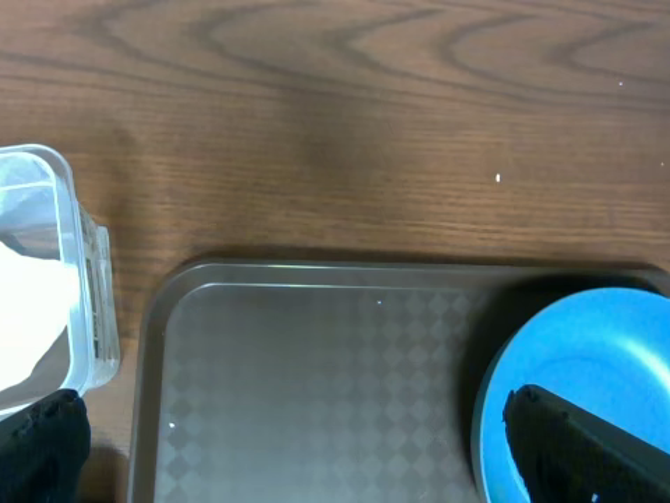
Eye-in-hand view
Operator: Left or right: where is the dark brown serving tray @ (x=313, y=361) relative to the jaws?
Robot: right
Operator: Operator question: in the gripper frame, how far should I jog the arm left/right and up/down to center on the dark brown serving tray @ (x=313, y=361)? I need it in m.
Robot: right 0.014 / down 0.130
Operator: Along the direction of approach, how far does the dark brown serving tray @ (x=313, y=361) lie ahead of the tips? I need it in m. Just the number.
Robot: 0.173
